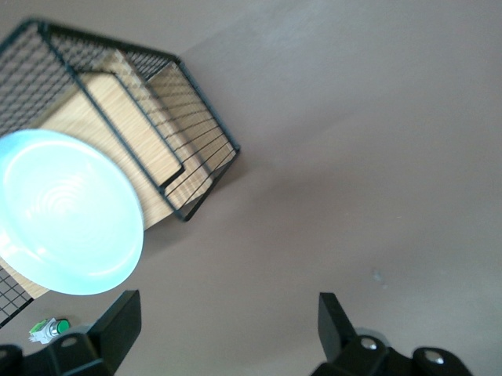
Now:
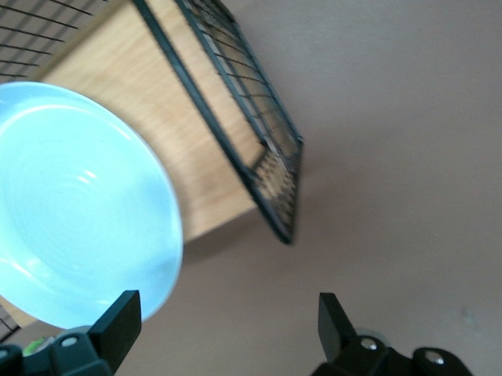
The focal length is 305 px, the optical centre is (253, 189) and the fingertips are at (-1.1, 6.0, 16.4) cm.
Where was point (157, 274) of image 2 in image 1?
[129, 252]
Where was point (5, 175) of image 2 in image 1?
[17, 191]
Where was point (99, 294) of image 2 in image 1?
[93, 268]
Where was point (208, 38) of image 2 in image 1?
[143, 102]
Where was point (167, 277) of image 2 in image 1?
[136, 253]
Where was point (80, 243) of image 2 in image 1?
[76, 233]
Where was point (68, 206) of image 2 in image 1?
[64, 209]
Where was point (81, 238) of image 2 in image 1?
[76, 230]
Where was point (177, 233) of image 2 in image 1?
[140, 222]
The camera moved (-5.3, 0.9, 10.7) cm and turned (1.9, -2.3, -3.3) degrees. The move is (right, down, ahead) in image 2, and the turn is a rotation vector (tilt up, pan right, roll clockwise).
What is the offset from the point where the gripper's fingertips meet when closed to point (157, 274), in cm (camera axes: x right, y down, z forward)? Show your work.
Match in image 1: (129, 252)
Lens distortion: small
Without the rotation = (129, 252) rotated by (-1.9, 2.3, 3.3) degrees = (139, 255)
Parallax in y = 255 − 274 = -19 px
Pixels from centre = 255 − 189 = 66 px
Depth = (focal length × move down − pixels from centre × move ahead) ÷ parallax = (305 × 0.9 − 66 × 10.7) ÷ (-19) = (274.5 − 706.2) ÷ (-19) = -431.7 ÷ (-19) = 22.7 cm
Right of the camera = (x − centre x) × depth ÷ focal length = (157 − 253) × 22.7 ÷ 305 = -7.1 cm
Down from the camera = (y − centre y) × depth ÷ focal length = (274 − 189) × 22.7 ÷ 305 = 6.3 cm
Offset = (right, down, depth) − fingertips = (-7.1, 6.3, 22.7) − (-1.1, 6.0, 16.4) = (-6.0, 0.3, 6.3) cm
Between the fingers? no
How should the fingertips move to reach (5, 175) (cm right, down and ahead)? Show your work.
Match in image 1: (17, 191)
Lens distortion: small
Without the rotation = (17, 191) rotated by (-1.9, 2.3, 3.3) degrees = (36, 188)
Parallax in x = 36 − 5 = 31 px
Pixels from centre = 36 − 253 = -217 px
Depth = (focal length × move right − pixels from centre × move ahead) ÷ parallax = (305 × (-5.3) − (-217) × 10.7) ÷ 31 = (-1616.5 − (-2321.9)) ÷ 31 = 705.4 ÷ 31 = 22.8 cm
Right of the camera ≈ -18.8 cm
Down from the camera ≈ -1.0 cm
Offset = (right, down, depth) − fingertips = (-18.8, -1.0, 22.8) − (-1.1, 6.0, 16.4) = (-17.7, -7.0, 6.4) cm
Between the fingers? no
